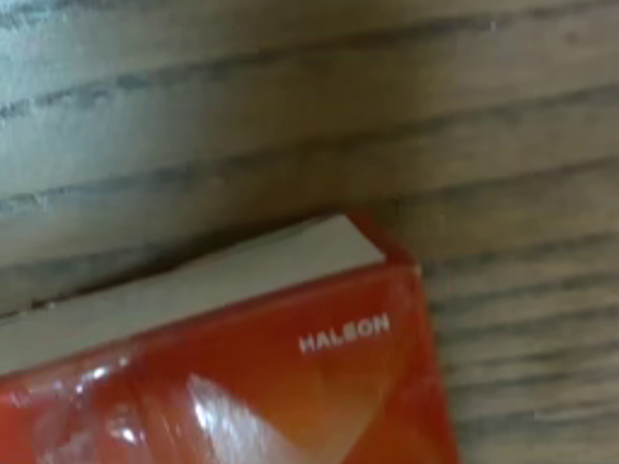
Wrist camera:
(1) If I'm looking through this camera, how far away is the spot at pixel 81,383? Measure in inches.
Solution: Somewhere near 3.1 in.
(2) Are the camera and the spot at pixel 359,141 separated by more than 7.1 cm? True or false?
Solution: true
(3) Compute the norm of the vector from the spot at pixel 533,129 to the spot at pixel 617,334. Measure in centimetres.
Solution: Best guess: 3.4 cm.
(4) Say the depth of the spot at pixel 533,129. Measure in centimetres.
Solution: Close to 10.7 cm.
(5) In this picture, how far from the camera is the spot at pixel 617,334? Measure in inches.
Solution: I'd say 4.6 in.
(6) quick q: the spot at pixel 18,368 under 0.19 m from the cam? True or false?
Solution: true
